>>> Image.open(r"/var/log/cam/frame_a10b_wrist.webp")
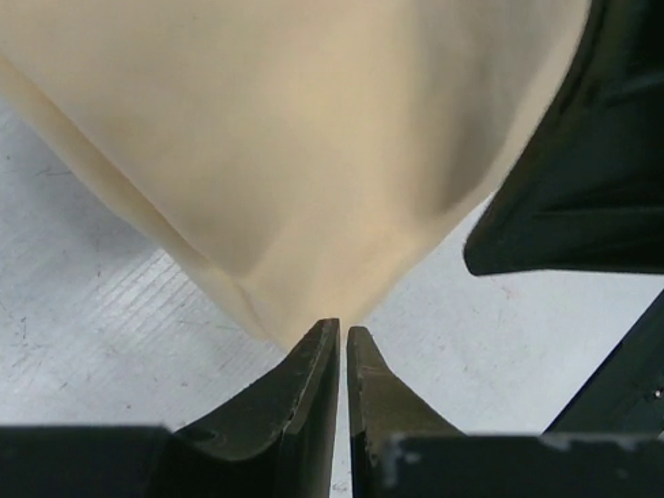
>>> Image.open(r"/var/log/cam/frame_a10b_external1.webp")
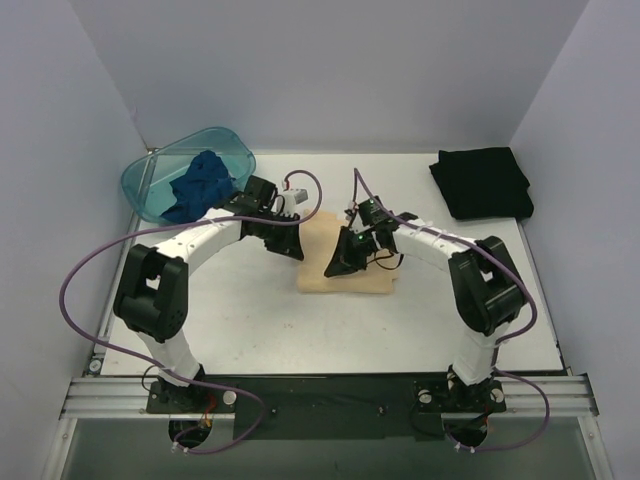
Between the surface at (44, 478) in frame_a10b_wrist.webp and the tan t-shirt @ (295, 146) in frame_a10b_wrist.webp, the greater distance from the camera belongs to the tan t-shirt @ (295, 146) in frame_a10b_wrist.webp.
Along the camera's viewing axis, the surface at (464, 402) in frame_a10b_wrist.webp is 12.4 inches out.
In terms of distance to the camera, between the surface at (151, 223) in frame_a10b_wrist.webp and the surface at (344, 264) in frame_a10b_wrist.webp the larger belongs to the surface at (344, 264) in frame_a10b_wrist.webp.
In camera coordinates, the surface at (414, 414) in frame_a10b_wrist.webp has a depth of 3.3 inches.
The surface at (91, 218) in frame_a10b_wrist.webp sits 7.7 inches from the camera.
